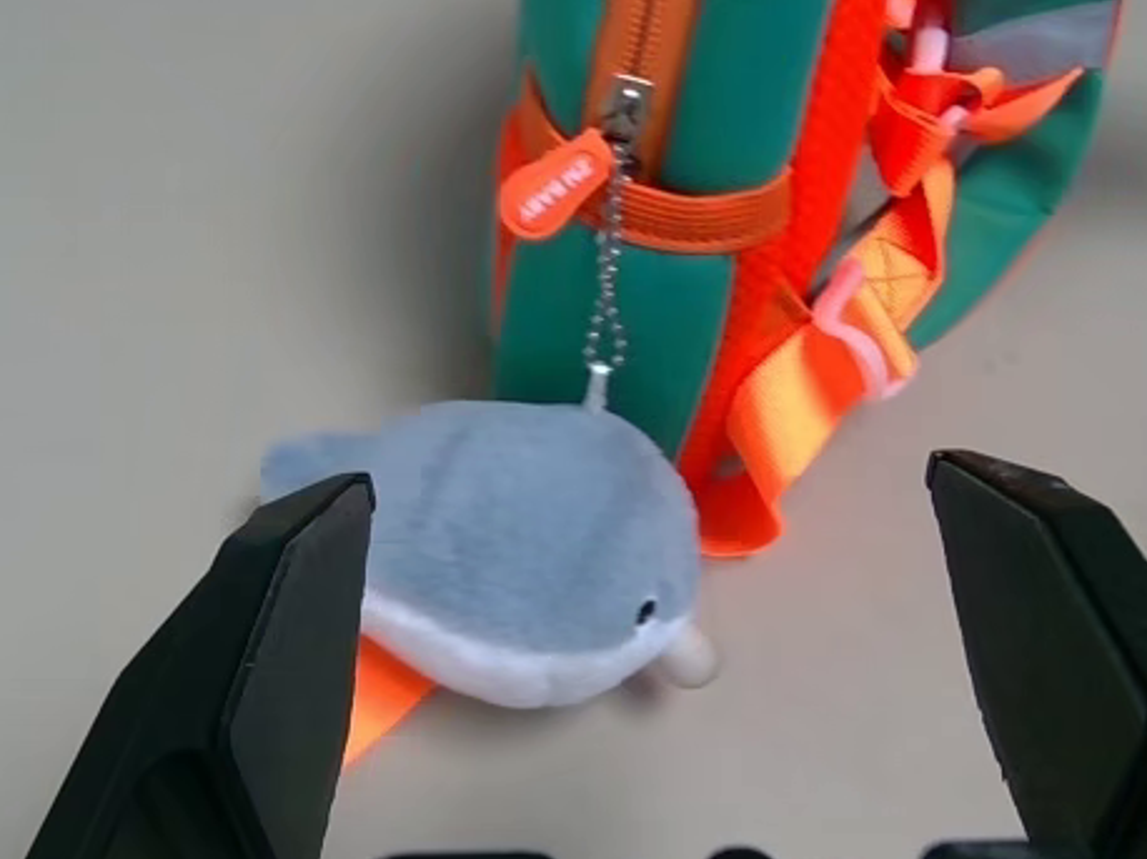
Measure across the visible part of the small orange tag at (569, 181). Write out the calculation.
Real span ≈ 2.6 cm
Endpoints: (502, 222), (613, 155)
Apparent span = √((613 − 502)² + (222 − 155)²) = 130 px
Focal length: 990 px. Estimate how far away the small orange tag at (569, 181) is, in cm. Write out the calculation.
Depth = focal length × real span ÷ apparent span = 990 × 2.6 ÷ 130 = 19.8 cm
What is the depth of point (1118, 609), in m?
0.084
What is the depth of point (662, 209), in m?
0.203
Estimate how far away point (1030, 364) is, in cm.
34.8
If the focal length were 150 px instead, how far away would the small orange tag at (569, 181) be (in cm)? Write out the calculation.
Depth = focal length × real span ÷ apparent span = 150 × 2.6 ÷ 130 = 3.0 cm
